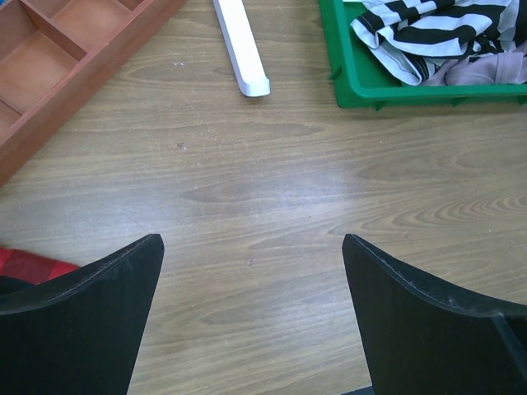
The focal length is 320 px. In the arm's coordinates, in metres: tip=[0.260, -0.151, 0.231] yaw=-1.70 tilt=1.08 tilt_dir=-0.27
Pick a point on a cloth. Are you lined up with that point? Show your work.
Cloth: at (506, 67)
Where the gripper would land if lowered straight down: (212, 254)
Offset right in the picture ≈ 0.344 m
Offset up in the picture ≈ 0.224 m
Picture right, in the arm's axes = (cos(yaw), sin(yaw)) = (cos(-1.70), sin(-1.70)) = (-0.129, -0.992)
Picture up, in the arm's axes = (-sin(yaw), cos(yaw)) = (0.992, -0.129)
Move = offset right · picture right + offset up · picture up = 0.344 · (-0.129, -0.992) + 0.224 · (0.992, -0.129) = (0.178, -0.370) m
Target = tip + move = (0.260, -0.151) + (0.178, -0.370) = (0.438, -0.521) m
Length of the move = √(0.178² + (-0.370)²) = 0.411 m
Lined up (within 0.02 m)? 0.411 ≥ 0.02, so no
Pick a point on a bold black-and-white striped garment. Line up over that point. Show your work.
Bold black-and-white striped garment: at (412, 36)
Where the gripper would land if lowered straight down: (212, 254)
Offset right in the picture ≈ 0.230 m
Offset up in the picture ≈ 0.261 m
Picture right, in the arm's axes = (cos(yaw), sin(yaw)) = (cos(-1.70), sin(-1.70)) = (-0.129, -0.992)
Picture up, in the arm's axes = (-sin(yaw), cos(yaw)) = (0.992, -0.129)
Move = offset right · picture right + offset up · picture up = 0.230 · (-0.129, -0.992) + 0.261 · (0.992, -0.129) = (0.229, -0.262) m
Target = tip + move = (0.260, -0.151) + (0.229, -0.262) = (0.489, -0.413) m
Length of the move = √(0.229² + (-0.262)²) = 0.348 m
Lined up before the move (within 0.02 m)? 0.348 ≥ 0.02, so no
